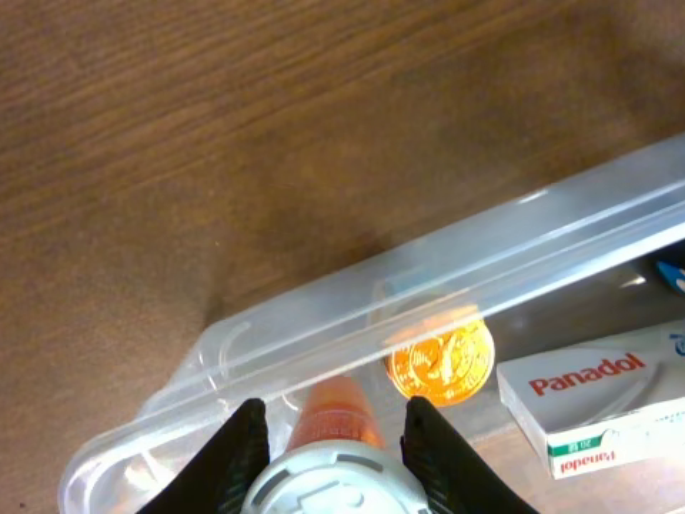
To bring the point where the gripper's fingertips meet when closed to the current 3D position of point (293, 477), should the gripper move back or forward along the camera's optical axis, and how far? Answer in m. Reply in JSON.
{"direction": "back", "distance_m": 0.023}

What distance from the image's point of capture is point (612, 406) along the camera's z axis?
18.0cm

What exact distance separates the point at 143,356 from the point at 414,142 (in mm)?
162

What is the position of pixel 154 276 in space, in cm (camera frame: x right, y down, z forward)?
(-8.6, 0.9, 21.3)

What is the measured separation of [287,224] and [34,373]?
0.472ft

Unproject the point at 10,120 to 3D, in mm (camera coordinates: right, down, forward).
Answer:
(-140, -58, 193)

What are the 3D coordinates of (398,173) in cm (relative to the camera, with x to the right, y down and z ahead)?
(2.5, -3.7, 20.6)

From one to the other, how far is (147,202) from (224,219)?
3.4 cm

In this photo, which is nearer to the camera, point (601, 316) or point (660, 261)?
point (660, 261)

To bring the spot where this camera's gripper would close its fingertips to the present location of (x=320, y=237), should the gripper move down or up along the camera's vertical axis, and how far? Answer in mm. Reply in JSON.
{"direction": "up", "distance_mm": 43}

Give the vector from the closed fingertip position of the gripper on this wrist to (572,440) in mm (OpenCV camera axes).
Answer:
(90, 36, 82)

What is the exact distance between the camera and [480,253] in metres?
0.215

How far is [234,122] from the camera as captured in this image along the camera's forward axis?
197mm

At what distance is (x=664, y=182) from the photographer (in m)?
0.207

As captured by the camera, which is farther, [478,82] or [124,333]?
[124,333]

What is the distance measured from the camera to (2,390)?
22.4cm

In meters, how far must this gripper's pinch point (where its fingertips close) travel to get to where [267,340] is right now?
0.123

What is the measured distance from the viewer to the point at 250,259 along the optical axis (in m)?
0.212

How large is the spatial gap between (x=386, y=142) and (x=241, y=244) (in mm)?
79

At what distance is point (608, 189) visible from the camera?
210 mm

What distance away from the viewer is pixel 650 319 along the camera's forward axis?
0.748ft

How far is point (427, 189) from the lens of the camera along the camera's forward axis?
0.683 ft

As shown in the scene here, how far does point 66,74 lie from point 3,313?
0.372 ft

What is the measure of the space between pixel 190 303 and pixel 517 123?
6.65 inches
